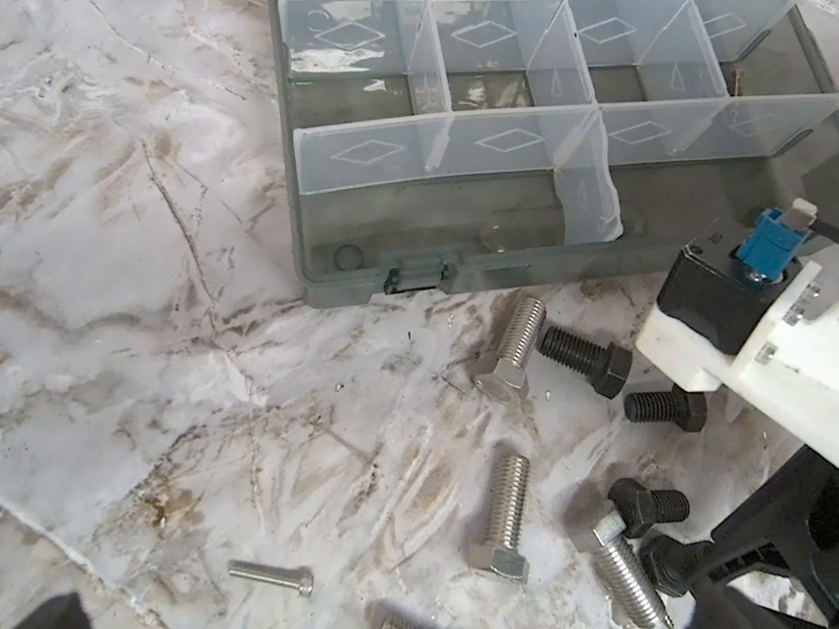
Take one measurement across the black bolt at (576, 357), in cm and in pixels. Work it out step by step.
True span ≈ 4.2 cm
Opposite edges: (539, 343), (626, 377)
Span in pixels = sqrt((626 - 539)^2 + (377 - 343)^2) = 93 px
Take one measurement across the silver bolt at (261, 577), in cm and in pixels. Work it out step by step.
True span ≈ 3.5 cm
Opposite edges: (228, 573), (312, 583)
Span in pixels = sqrt((312 - 228)^2 + (583 - 573)^2) = 85 px
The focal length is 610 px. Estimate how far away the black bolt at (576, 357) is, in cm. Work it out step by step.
Depth = focal length * true span / span in pixels = 610 * 4.2 / 93 = 27.5 cm
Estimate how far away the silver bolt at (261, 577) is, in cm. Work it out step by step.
Depth = focal length * true span / span in pixels = 610 * 3.5 / 85 = 25.1 cm
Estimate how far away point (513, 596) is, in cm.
27.2
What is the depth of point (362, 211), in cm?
32.1
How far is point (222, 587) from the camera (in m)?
0.256
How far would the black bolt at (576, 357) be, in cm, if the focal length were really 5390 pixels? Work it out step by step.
Depth = focal length * true span / span in pixels = 5390 * 4.2 / 93 = 243.4 cm
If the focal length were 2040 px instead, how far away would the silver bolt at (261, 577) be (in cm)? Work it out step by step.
Depth = focal length * true span / span in pixels = 2040 * 3.5 / 85 = 84.0 cm
